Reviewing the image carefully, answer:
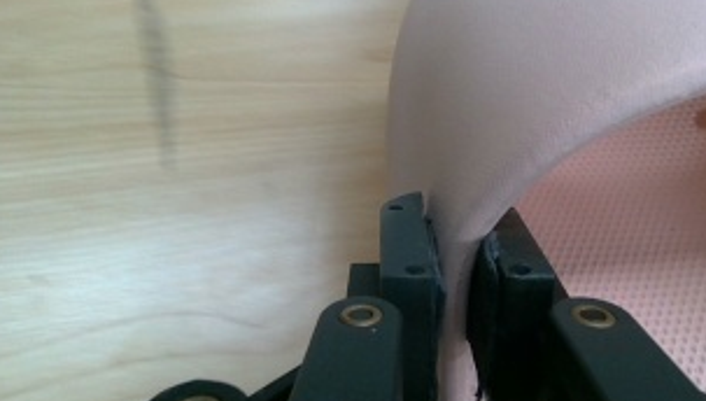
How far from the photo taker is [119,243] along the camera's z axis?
0.182 meters

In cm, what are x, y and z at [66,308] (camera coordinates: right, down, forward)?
(-9.3, 3.6, 17.0)

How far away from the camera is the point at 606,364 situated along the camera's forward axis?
60mm

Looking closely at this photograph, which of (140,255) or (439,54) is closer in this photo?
(439,54)

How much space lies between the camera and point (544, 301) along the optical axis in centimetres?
7.6

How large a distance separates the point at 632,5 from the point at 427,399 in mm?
73

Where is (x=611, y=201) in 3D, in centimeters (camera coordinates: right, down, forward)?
(10.0, 0.0, 18.8)

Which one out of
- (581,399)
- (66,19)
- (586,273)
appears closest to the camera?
(581,399)

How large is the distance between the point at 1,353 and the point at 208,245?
0.227ft

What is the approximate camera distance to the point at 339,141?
0.704ft

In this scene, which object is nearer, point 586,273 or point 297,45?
point 586,273

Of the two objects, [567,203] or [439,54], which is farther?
[567,203]

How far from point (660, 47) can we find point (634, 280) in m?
0.132

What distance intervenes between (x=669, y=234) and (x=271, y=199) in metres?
0.154

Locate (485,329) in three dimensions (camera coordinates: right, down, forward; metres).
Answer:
(0.022, 0.022, 0.083)

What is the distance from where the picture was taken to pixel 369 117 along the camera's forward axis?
0.729ft

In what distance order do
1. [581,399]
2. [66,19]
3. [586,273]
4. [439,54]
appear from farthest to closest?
[66,19] > [586,273] > [439,54] > [581,399]

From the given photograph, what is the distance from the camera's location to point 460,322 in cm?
9.2

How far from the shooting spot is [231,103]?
0.212 metres

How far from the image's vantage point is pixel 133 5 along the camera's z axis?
220 millimetres

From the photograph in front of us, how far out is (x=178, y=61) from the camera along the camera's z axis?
21.4cm

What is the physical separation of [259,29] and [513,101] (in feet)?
0.549
